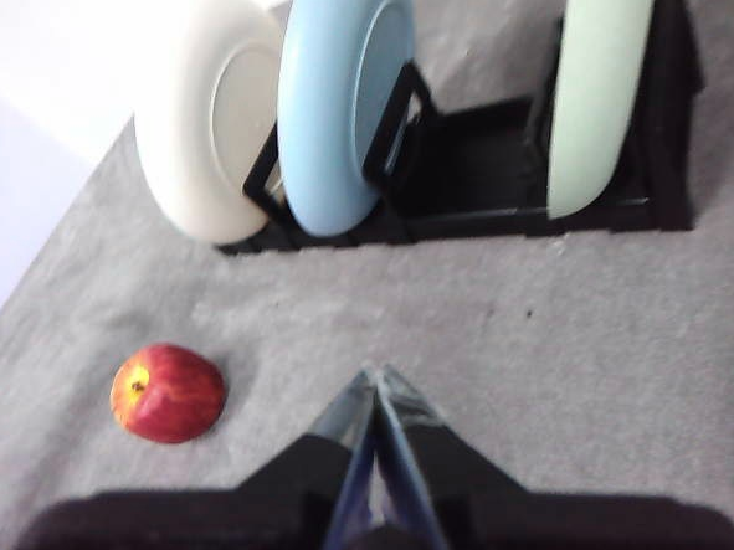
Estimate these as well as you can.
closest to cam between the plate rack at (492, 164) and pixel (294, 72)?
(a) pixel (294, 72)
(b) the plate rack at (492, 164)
a
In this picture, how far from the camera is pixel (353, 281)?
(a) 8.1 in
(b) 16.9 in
b
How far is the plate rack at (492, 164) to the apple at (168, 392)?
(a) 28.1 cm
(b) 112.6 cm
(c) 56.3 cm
a
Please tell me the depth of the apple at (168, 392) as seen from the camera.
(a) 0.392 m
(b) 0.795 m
a
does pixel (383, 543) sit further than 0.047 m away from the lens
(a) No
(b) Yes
b
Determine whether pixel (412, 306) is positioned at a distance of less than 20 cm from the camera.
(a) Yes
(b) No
b
